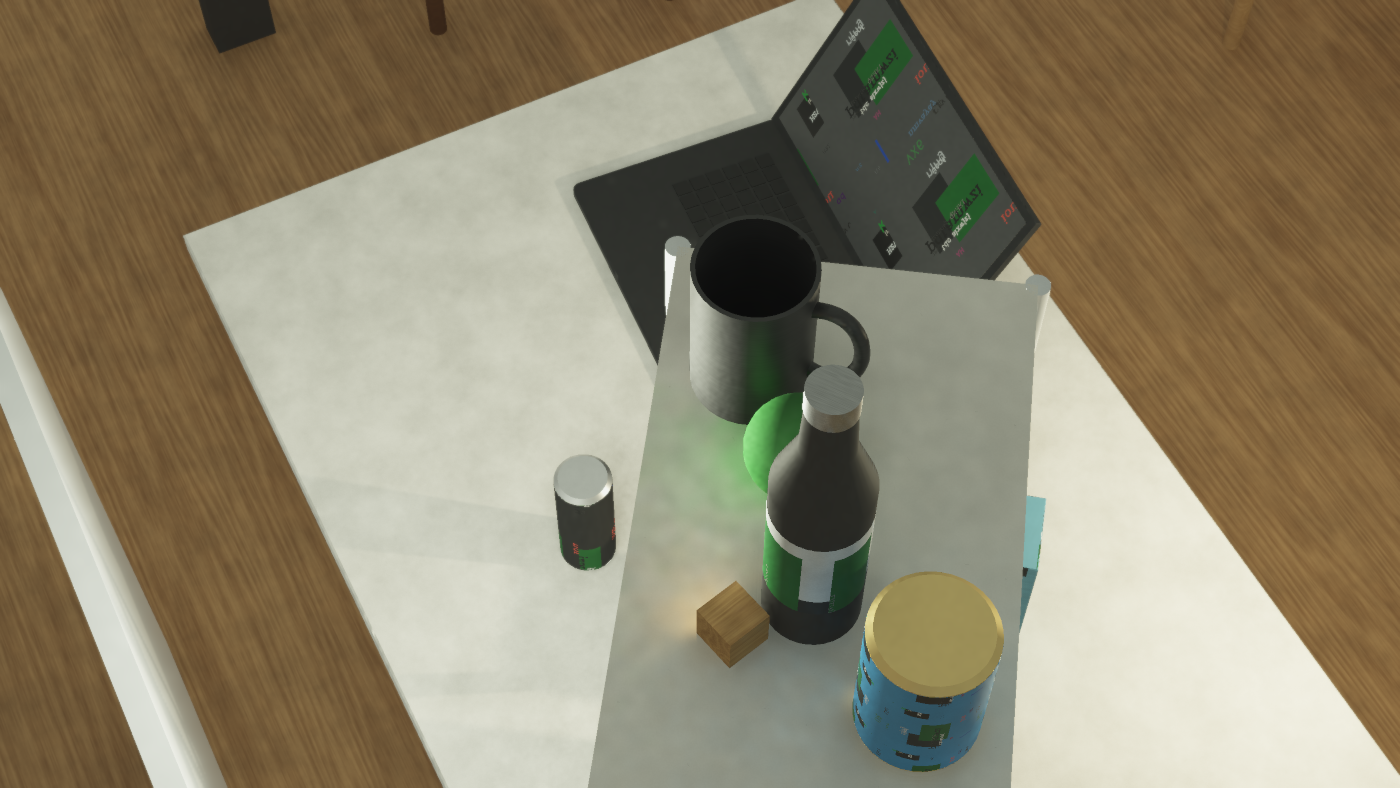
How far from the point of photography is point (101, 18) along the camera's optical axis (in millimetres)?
3472

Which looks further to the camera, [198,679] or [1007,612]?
[198,679]

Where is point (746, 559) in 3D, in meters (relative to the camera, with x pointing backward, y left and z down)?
(-1.284, -0.028, 0.099)

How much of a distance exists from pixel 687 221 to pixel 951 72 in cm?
130.3

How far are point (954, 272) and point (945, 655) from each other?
39.25 inches

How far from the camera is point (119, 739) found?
9.195ft

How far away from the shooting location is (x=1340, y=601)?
9.580 ft

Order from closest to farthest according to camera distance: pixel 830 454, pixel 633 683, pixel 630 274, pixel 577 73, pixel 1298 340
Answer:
pixel 830 454 → pixel 633 683 → pixel 630 274 → pixel 1298 340 → pixel 577 73

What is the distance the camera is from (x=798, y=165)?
2.270 meters

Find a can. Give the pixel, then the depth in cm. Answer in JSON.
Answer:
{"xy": [926, 670], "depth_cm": 112.5}

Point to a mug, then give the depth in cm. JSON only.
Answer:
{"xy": [755, 286], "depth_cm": 133.7}

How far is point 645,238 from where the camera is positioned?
2.218 metres

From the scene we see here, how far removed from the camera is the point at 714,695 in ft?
4.058

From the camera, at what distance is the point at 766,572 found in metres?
1.221

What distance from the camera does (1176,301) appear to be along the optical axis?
318.5 centimetres

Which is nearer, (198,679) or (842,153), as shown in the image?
(842,153)

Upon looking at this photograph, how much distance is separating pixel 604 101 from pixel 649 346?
0.329m

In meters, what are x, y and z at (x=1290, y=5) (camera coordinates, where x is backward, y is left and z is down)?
(-3.501, -0.964, -0.634)

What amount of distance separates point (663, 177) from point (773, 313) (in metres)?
0.925
